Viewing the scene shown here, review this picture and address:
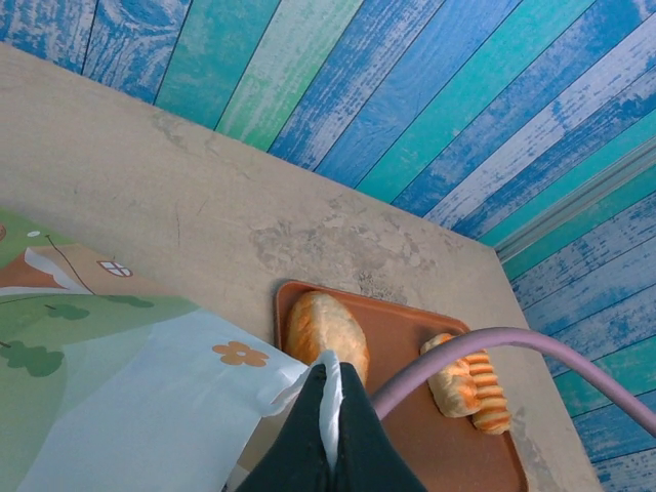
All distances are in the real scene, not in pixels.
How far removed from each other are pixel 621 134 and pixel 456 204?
1.091 ft

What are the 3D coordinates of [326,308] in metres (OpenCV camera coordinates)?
(-0.004, 0.071, 0.461)

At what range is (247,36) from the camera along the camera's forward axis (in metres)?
0.539

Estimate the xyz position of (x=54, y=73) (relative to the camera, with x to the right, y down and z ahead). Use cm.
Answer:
(-34.8, -21.9, 50.0)

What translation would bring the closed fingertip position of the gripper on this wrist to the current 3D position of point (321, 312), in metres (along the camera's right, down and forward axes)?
(-0.010, 0.041, 0.358)

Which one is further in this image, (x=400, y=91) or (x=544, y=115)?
(x=544, y=115)

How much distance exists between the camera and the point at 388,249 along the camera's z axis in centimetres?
70.4

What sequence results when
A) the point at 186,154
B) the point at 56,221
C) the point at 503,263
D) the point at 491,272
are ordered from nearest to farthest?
the point at 56,221, the point at 186,154, the point at 491,272, the point at 503,263

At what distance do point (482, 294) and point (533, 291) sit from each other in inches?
7.84

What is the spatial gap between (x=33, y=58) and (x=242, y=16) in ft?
0.869

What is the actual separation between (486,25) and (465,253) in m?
0.451

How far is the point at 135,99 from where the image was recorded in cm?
55.5

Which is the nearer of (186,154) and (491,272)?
(186,154)

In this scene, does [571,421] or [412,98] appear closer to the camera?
[412,98]

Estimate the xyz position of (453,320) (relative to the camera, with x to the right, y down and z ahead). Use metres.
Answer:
(0.208, 0.124, 0.671)

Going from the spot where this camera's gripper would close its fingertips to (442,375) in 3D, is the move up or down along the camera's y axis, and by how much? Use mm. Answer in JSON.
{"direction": "down", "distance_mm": 142}

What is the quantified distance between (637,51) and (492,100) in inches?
8.99

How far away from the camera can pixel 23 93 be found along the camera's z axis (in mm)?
455

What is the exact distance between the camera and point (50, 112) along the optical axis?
1.518 feet

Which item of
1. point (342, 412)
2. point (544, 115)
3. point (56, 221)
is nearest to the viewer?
point (342, 412)

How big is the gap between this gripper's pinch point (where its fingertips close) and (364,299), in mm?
486

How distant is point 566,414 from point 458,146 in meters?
0.533

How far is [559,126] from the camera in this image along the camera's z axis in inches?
28.87

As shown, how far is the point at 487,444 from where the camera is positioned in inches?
21.94

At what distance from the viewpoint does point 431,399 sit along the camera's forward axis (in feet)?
1.791

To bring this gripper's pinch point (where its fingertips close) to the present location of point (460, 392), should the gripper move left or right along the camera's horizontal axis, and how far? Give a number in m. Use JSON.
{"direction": "right", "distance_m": 0.172}

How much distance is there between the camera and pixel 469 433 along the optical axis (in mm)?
551
